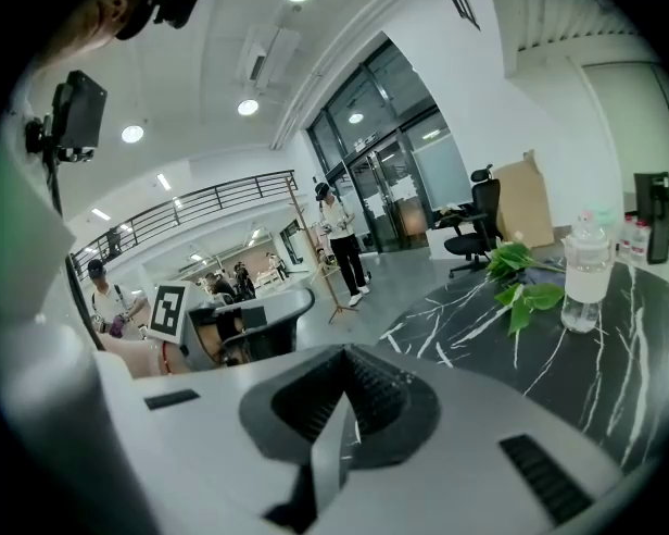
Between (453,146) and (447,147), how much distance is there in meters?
0.103

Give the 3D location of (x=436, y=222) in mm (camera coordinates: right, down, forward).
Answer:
(1898, -846, 2701)

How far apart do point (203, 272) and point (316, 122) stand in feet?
20.321

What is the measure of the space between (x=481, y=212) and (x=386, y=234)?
2738 mm

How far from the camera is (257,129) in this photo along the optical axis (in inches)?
165.26

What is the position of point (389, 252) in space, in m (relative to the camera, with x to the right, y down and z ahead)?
(1.445, -0.386, 4.171)

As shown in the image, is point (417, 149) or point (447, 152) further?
point (417, 149)

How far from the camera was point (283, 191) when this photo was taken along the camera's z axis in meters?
4.975

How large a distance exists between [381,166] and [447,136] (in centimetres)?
156.2

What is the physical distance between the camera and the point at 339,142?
12.497 ft

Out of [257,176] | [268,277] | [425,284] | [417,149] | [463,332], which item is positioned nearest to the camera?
[463,332]

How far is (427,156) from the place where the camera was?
2.461 m

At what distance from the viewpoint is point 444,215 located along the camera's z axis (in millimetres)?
2312

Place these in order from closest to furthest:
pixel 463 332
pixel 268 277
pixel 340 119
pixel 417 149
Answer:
pixel 463 332, pixel 417 149, pixel 340 119, pixel 268 277

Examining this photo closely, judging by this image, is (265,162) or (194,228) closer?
(194,228)

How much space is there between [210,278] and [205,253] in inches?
125.69

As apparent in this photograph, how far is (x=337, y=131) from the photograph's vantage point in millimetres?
3715

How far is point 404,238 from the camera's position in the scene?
3687mm

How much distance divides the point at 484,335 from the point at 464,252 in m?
1.614

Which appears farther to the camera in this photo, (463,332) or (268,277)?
(268,277)

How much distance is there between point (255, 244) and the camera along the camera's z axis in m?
5.826

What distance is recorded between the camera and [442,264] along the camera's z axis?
2262 mm

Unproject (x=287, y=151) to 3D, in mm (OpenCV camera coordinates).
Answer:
(-1716, -4095, 5014)
